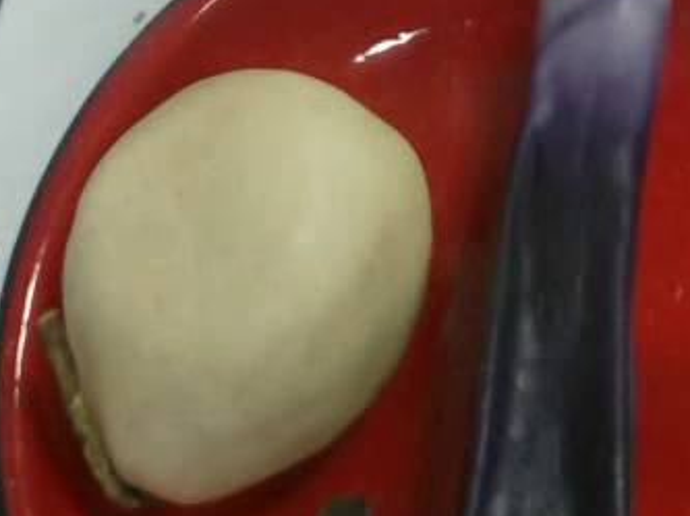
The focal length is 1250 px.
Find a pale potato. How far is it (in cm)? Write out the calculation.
Position in the image: (247, 287)
Endpoints: (168, 501), (308, 76)
Apparent size = √((308 - 168)² + (501 - 76)²) = 447 px
Physical size ≈ 9.2 cm
Depth = focal length · physical size / apparent size = 1250 · 9.2 / 447 = 25.7 cm
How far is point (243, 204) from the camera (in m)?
0.24
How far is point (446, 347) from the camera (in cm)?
29.1
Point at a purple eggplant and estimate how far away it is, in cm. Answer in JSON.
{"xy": [566, 392], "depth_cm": 25.0}
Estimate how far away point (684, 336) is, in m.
0.29
